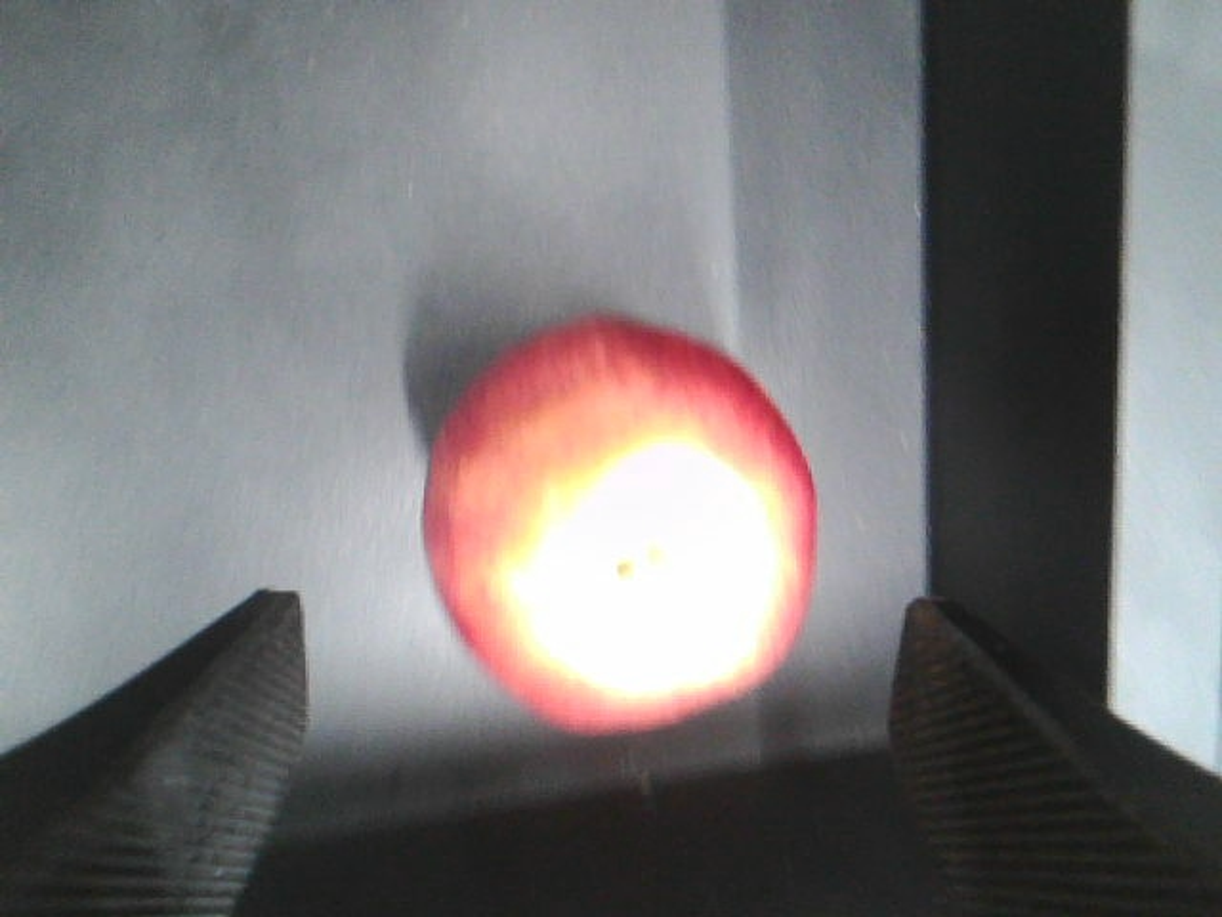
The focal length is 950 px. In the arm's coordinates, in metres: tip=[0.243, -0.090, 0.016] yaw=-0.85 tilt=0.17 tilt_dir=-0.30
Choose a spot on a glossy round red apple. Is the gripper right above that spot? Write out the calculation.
Glossy round red apple: at (621, 526)
Where the gripper would land: (580, 538)
Offset right in the image ≈ 0.007 m
Offset up in the image ≈ 0.002 m
Image right, in the arm's axes = (cos(yaw), sin(yaw)) = (cos(-0.85), sin(-0.85)) = (0.660, -0.751)
Image up, in the arm's axes = (-sin(yaw), cos(yaw)) = (0.751, 0.660)
Move = offset right × image right + offset up × image up = 0.007 × (0.660, -0.751) + 0.002 × (0.751, 0.660) = (0.006, -0.004) m
Target = tip + move = (0.243, -0.090) + (0.006, -0.004) = (0.249, -0.094) m
Distance to move = √(0.006² + (-0.004)²) = 0.007 m
Lined up (within 0.02 m)? 0.007 < 0.02, so yes
